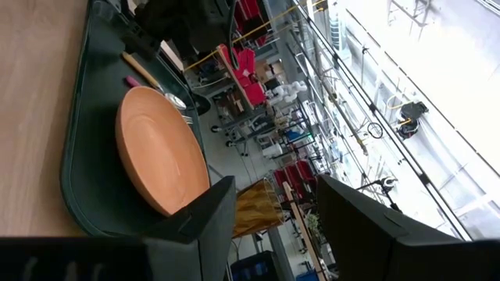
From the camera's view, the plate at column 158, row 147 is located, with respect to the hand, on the left.
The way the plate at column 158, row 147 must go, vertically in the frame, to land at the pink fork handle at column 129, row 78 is up.
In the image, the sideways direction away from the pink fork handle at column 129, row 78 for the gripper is right.
